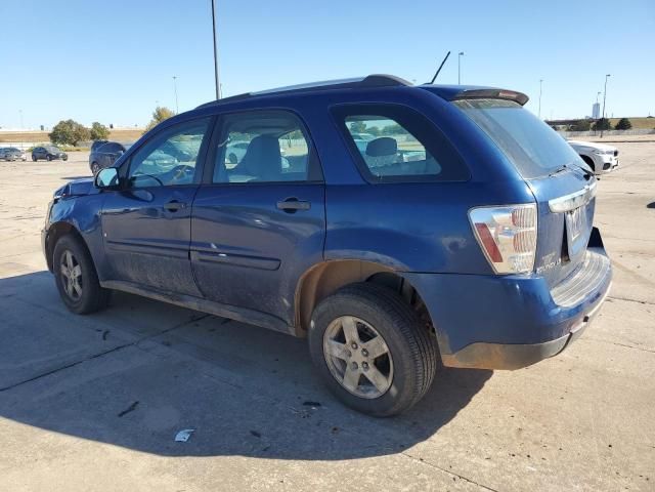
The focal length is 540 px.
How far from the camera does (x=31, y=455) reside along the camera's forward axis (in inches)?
113

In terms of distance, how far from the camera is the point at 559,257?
9.30ft

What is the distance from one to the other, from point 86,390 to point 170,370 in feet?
1.81

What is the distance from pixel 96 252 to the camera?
4730 mm

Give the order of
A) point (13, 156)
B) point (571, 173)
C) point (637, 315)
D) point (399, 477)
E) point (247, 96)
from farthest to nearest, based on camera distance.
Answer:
point (13, 156) > point (637, 315) > point (247, 96) > point (571, 173) > point (399, 477)

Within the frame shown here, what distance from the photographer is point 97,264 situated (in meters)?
4.75

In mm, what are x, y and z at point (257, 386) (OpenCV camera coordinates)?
(-463, 930, 3561)

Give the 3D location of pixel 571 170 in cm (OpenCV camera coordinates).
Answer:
(146, -45, 321)

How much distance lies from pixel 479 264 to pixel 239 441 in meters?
1.59

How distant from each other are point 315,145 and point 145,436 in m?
1.94

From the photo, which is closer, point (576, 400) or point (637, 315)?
point (576, 400)

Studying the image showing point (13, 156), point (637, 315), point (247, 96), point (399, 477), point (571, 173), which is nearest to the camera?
point (399, 477)

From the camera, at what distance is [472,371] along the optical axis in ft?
12.1

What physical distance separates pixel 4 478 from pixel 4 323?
262 centimetres

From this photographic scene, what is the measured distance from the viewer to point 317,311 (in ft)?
10.6

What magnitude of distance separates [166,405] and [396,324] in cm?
156

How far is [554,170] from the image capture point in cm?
302

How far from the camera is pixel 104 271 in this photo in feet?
15.4

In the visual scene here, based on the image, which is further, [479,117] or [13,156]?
[13,156]

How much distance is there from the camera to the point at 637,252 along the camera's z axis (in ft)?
22.2

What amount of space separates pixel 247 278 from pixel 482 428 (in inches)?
67.0

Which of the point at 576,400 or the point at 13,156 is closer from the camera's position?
the point at 576,400

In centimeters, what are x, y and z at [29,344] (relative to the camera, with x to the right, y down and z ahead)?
(-242, 80, 438)
